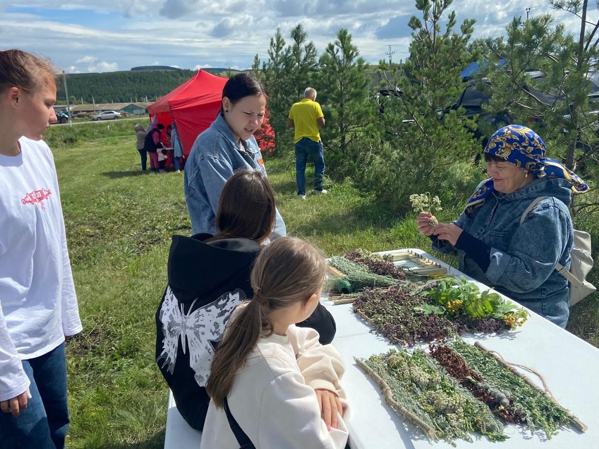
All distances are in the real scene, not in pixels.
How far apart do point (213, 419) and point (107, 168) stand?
15.8 m

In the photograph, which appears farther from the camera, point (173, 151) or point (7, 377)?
point (173, 151)

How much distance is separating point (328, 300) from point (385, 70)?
5334 mm

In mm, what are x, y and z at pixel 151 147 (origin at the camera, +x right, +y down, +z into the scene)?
(-4246, -2227, 13742)

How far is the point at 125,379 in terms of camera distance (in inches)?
131

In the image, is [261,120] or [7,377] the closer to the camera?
[7,377]

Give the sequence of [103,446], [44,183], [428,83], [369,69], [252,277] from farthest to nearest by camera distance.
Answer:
[369,69] → [428,83] → [103,446] → [44,183] → [252,277]

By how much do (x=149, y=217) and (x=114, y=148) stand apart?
692 inches

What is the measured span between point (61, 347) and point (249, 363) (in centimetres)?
106

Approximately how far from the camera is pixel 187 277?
1584mm

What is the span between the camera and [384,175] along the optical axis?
6582 millimetres

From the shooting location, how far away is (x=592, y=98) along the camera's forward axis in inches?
157

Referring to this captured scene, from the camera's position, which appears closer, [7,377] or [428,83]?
[7,377]

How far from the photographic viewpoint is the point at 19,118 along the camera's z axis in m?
1.62

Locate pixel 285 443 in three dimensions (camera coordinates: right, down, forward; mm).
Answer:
(-37, 586, 1279)

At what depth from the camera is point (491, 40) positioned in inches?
168

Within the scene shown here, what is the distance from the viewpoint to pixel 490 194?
2.75 meters

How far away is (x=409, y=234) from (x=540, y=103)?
6.29 feet

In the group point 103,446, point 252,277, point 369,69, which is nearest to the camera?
point 252,277

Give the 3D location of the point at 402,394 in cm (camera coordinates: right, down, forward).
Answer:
(34, 56, 157)

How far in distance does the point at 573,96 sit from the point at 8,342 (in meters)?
4.05

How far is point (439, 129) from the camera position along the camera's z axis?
622 centimetres

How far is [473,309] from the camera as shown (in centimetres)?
210
